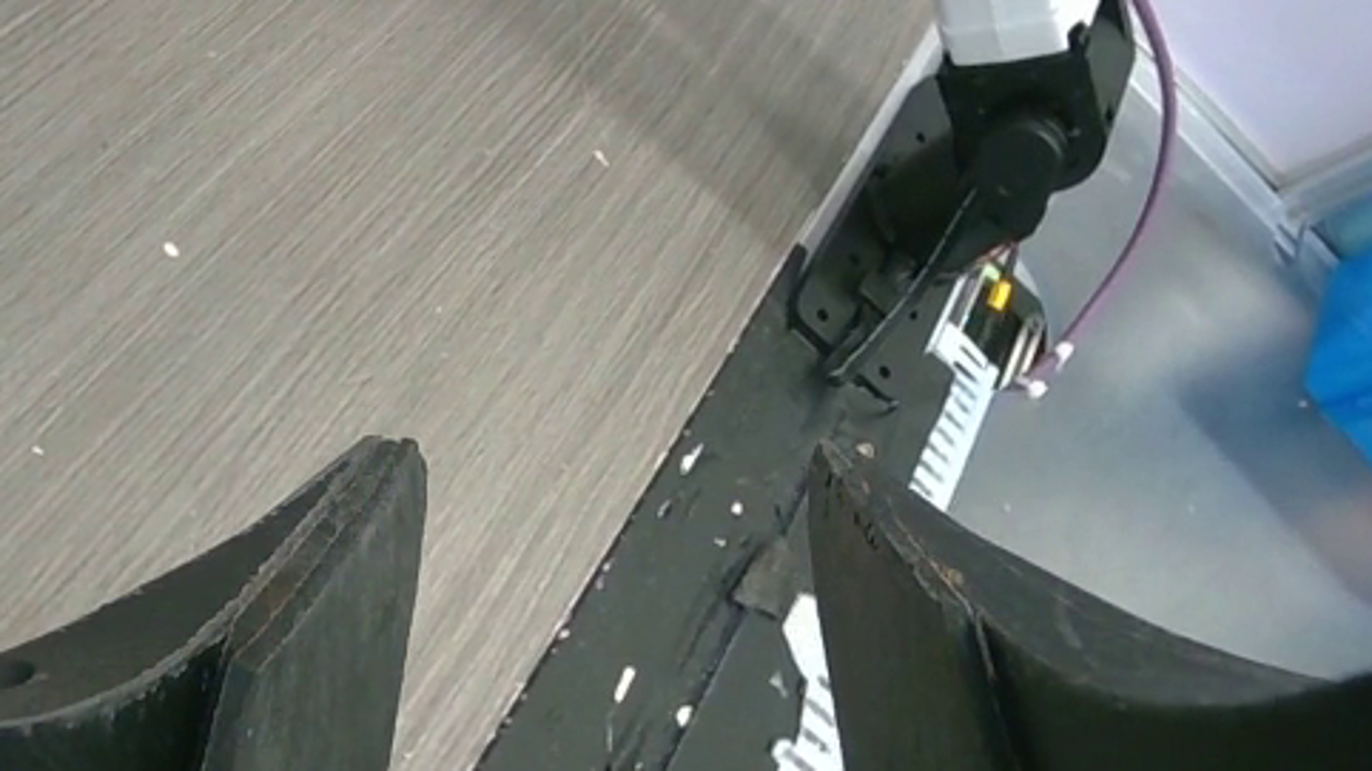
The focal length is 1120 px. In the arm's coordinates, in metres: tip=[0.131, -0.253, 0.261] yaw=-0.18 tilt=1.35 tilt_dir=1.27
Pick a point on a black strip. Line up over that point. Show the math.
Black strip: pixel (664, 718)
Going straight down, the gripper lands at: (242, 685)
Error right in the image ≈ 0.152 m
Error up in the image ≈ -0.003 m
Image right, in the arm's axes = (cos(yaw), sin(yaw)) = (cos(-0.18), sin(-0.18)) = (0.984, -0.179)
Image up, in the arm's axes = (-sin(yaw), cos(yaw)) = (0.179, 0.984)
Move = error right × image right + error up × image up = 0.152 × (0.984, -0.179) + (-0.003) × (0.179, 0.984) = (0.149, -0.030) m
New position = tip + move = (0.131, -0.253) + (0.149, -0.030) = (0.280, -0.283) m
Length of the move = √(0.149² + (-0.030)²) = 0.152 m
Already lined up (within 0.02 m)? 0.152 ≥ 0.02, so no
